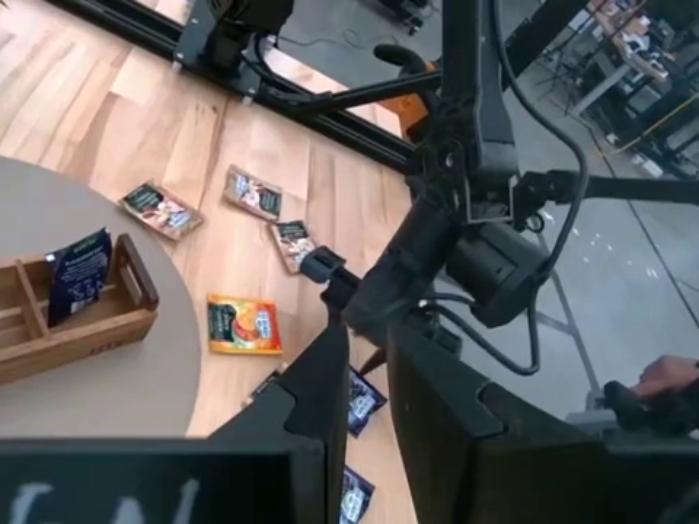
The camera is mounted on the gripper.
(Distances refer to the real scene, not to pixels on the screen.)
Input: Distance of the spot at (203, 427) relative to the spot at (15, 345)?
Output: roughly 16.2 centimeters
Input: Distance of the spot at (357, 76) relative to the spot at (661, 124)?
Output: roughly 371.8 centimeters
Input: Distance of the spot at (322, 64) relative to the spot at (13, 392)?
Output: roughly 268.6 centimeters
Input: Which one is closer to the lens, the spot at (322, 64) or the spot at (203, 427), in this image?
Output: It's the spot at (203, 427).
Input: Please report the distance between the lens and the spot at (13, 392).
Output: About 33.7 centimeters.
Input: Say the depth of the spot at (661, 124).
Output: Estimated at 489.0 centimeters.
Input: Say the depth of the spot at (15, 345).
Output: Approximately 31.2 centimeters.
